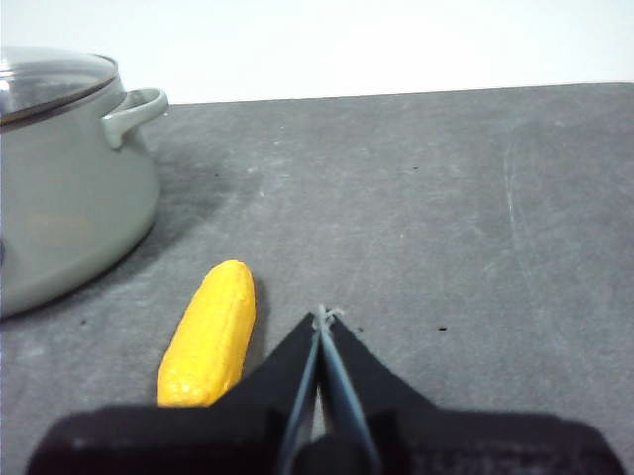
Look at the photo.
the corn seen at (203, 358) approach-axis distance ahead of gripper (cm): 8
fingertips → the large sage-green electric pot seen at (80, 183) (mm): 245
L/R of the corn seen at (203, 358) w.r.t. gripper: left
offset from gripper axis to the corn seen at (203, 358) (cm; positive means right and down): -6, 7
